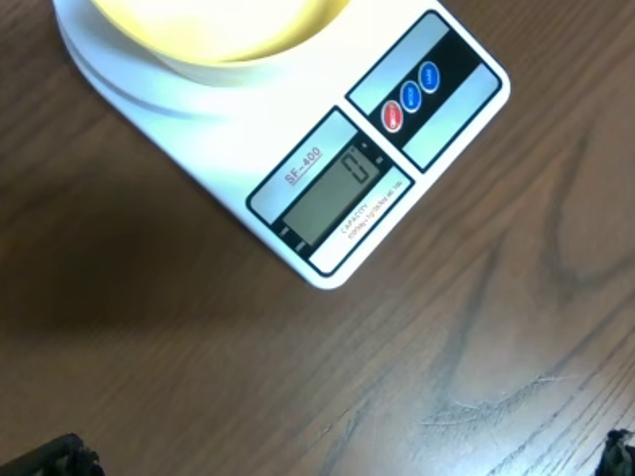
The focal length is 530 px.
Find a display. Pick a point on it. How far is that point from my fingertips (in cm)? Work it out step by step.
Where the fingertips would meet: pixel (346, 474), depth ≈ 9.5 cm
Display: pixel (352, 174), depth ≈ 26.3 cm
Forward = object depth - fingertip depth = 26.3 - 9.5 = 16.8 cm
Right of the fingertips ≈ 0.1 cm
Down from the fingertips ≈ -9.1 cm
Distance = sqrt(forward^2 + right^2 + down^2) = sqrt(16.8^2 + 0.1^2 + (-9.1)^2) = 19.1 cm
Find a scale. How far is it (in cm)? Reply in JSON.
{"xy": [319, 148], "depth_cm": 26.0}
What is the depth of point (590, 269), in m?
0.288
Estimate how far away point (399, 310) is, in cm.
27.7
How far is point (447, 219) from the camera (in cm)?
28.4
